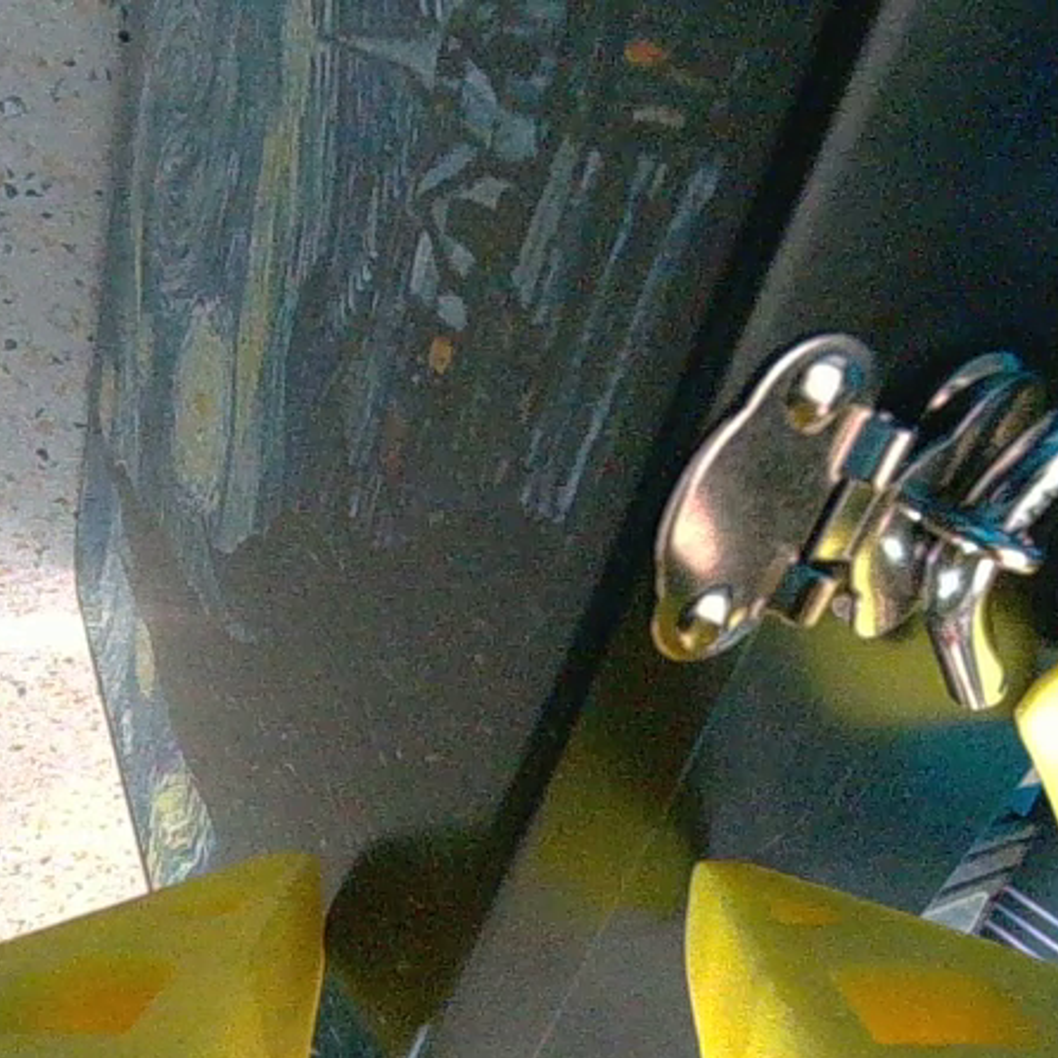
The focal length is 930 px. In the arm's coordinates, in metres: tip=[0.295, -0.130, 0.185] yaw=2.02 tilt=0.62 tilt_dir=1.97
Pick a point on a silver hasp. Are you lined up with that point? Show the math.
Silver hasp: at (776, 511)
Spot straight below the gripper: (503, 907)
Offset right in the picture ≈ 0.014 m
Offset up in the picture ≈ 0.045 m
Picture right, in the arm's axes = (cos(yaw), sin(yaw)) = (cos(2.02), sin(2.02)) = (-0.434, 0.901)
Picture up, in the arm's axes = (-sin(yaw), cos(yaw)) = (-0.901, -0.434)
Move = offset right * picture right + offset up * picture up = 0.014 * (-0.434, 0.901) + 0.045 * (-0.901, -0.434) = (-0.047, -0.007) m
Target = tip + move = (0.295, -0.130) + (-0.047, -0.007) = (0.248, -0.137) m
Length of the move = sqrt((-0.047)^2 + (-0.007)^2) = 0.048 m
Lined up (within 0.02 m)? 0.048 >= 0.02, so no
